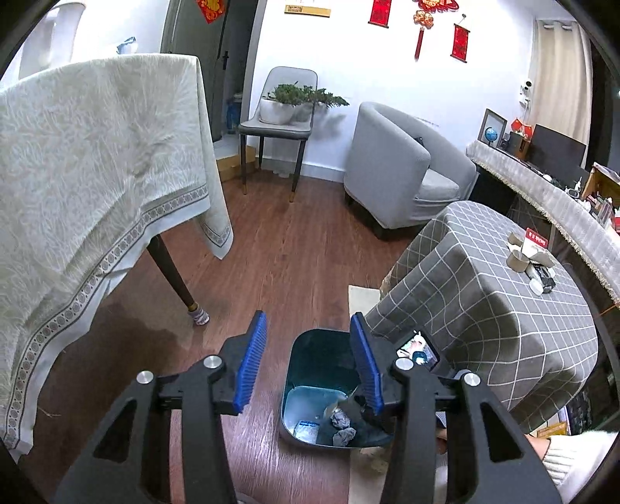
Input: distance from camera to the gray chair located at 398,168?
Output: 983 millimeters
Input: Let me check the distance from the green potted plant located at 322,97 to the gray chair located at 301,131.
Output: 328 millimeters
